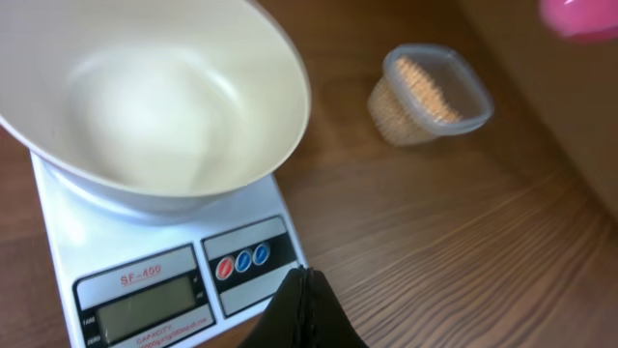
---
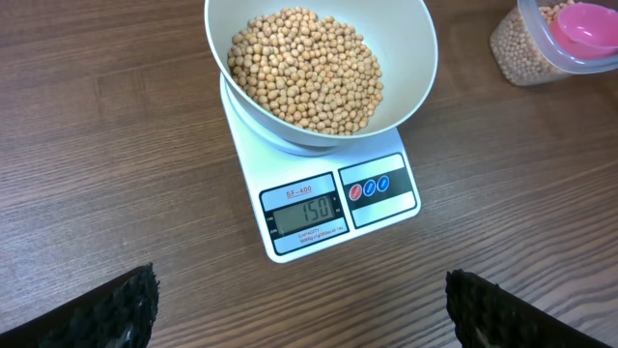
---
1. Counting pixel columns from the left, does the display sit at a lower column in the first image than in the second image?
yes
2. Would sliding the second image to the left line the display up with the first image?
yes
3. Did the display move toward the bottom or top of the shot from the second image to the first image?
bottom
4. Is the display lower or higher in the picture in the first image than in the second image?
lower
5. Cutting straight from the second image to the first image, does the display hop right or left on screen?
left
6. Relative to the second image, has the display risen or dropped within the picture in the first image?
dropped
